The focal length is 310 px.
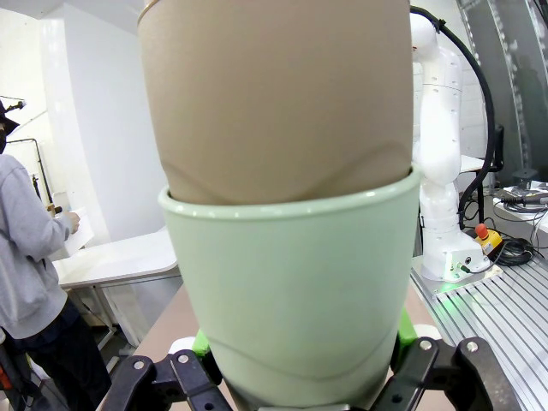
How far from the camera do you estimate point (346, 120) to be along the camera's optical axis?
0.200 feet

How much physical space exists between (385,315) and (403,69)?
0.065m

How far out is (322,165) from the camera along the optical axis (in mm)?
63

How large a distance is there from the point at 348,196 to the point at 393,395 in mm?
60

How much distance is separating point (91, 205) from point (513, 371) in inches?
87.96

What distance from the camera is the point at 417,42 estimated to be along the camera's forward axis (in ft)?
1.906

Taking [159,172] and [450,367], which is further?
[159,172]

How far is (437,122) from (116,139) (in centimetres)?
222.8

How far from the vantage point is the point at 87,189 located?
5.911 ft

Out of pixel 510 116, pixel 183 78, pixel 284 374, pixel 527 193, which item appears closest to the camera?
pixel 183 78

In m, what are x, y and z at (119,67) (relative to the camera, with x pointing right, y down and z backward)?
(-1.340, -1.240, -2.229)

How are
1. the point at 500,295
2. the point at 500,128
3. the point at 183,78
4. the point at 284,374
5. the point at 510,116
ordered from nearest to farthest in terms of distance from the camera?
the point at 183,78 → the point at 284,374 → the point at 500,295 → the point at 500,128 → the point at 510,116

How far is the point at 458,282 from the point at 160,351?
30.47 inches

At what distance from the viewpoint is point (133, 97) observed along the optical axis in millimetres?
2447

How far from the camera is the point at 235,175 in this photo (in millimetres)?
65

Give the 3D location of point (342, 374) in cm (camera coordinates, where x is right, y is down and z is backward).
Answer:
(2.0, 4.8, -8.2)

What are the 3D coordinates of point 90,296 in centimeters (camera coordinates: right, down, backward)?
(-158.3, 72.3, -225.9)

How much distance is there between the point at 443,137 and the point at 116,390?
756 millimetres

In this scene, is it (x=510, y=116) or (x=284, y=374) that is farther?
(x=510, y=116)

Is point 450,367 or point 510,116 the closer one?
point 450,367

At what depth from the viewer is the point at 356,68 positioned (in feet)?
0.190

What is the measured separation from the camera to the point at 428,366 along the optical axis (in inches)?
3.17

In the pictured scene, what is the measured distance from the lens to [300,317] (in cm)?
7.3
